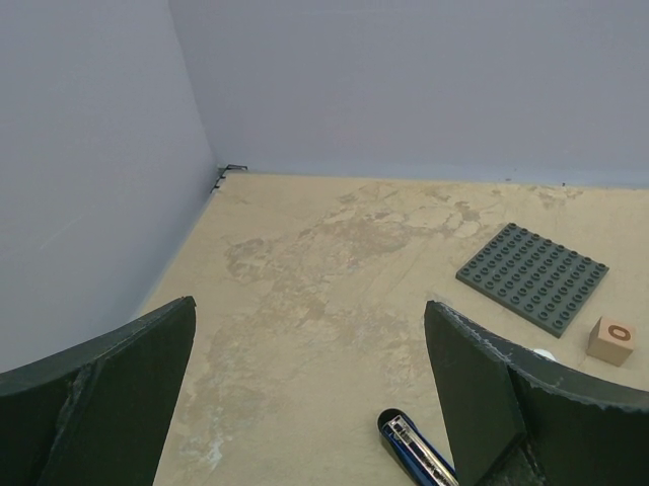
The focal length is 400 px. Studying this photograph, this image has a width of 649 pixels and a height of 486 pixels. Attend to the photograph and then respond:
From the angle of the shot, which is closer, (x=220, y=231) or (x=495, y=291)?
(x=495, y=291)

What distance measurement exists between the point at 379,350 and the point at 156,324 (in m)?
0.330

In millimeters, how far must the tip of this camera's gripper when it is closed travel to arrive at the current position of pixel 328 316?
310

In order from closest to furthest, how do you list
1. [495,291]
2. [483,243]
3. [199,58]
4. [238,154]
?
[495,291]
[483,243]
[199,58]
[238,154]

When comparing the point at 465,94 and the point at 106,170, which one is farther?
the point at 465,94

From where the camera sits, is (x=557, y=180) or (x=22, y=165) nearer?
(x=22, y=165)

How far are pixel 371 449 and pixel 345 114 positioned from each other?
18.93 inches

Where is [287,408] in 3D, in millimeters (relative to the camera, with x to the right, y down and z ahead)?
(-42, 155, 377)

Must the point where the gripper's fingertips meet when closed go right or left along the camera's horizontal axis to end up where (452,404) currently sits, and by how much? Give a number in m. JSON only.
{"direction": "right", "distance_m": 0.044}

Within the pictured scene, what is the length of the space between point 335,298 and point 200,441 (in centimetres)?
20.5

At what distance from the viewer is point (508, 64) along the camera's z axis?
53.5 cm

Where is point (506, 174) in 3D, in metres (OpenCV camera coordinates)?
(0.283, -0.116, 0.634)

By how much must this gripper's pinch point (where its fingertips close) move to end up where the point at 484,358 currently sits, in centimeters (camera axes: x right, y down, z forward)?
(4.5, 0.3, -5.4)

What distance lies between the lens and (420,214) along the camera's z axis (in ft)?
1.882

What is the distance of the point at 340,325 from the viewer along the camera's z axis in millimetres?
442

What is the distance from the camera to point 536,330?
0.418 metres

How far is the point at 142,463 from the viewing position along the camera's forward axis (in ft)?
0.347

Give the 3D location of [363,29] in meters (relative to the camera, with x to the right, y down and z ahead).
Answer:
(0.045, -0.299, 0.541)

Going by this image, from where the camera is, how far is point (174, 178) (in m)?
0.611

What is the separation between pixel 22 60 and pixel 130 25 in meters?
0.174

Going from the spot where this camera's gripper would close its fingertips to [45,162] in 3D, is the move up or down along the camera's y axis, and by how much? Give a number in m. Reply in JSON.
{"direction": "up", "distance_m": 0.108}

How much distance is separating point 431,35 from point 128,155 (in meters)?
0.432

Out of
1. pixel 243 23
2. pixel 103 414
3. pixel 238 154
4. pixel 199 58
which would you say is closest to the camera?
pixel 103 414

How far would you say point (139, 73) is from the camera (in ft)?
1.699

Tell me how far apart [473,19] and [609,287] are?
373mm

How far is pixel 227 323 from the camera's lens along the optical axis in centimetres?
45.6

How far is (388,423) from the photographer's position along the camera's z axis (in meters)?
0.340
